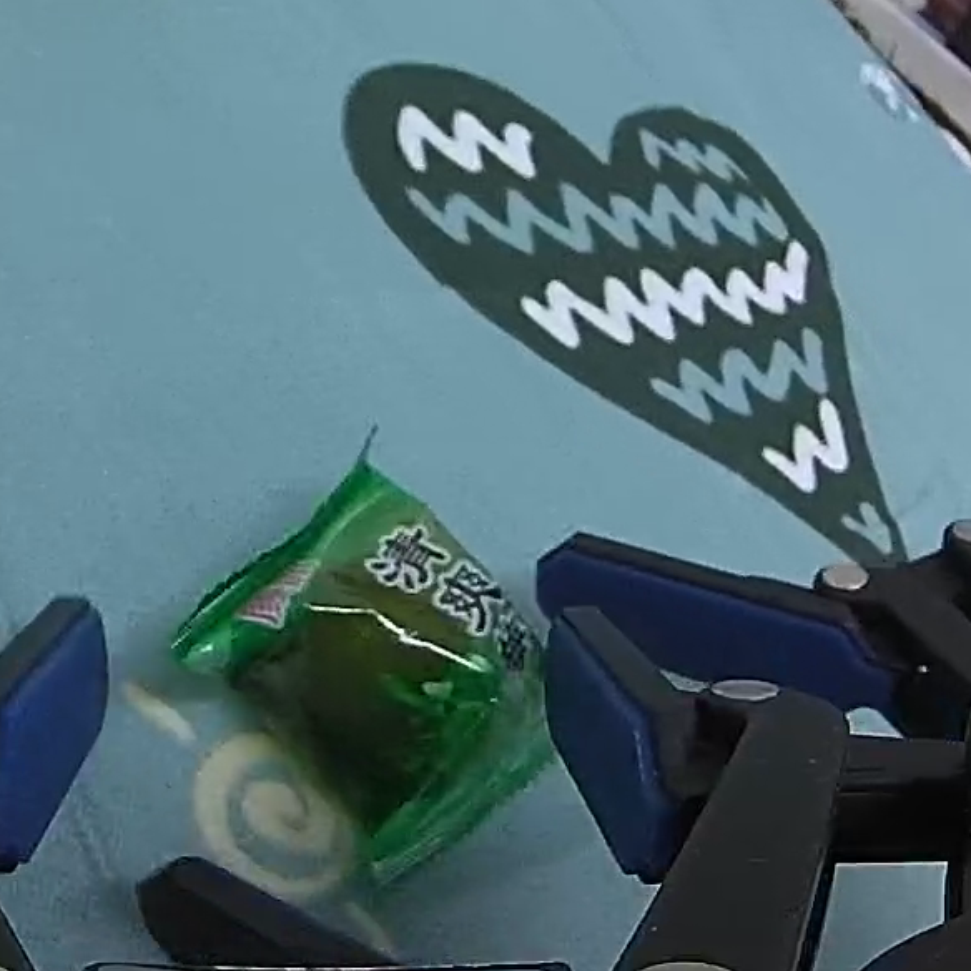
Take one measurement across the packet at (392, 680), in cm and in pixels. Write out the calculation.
Actual size ≈ 4.4 cm
Opposite edges: (273, 549), (503, 803)
Size in pixels = √((503 - 273)² + (803 - 549)²) = 343 px
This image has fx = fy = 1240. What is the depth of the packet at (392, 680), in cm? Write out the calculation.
Distance from the camera = focal length × actual size / size in pixels = 1240 × 4.4 / 343 = 15.9 cm
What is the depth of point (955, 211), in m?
0.39
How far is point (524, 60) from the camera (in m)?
0.33
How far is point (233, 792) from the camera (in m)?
0.16
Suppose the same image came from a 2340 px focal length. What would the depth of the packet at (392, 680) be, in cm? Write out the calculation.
Distance from the camera = focal length × actual size / size in pixels = 2340 × 4.4 / 343 = 30.0 cm
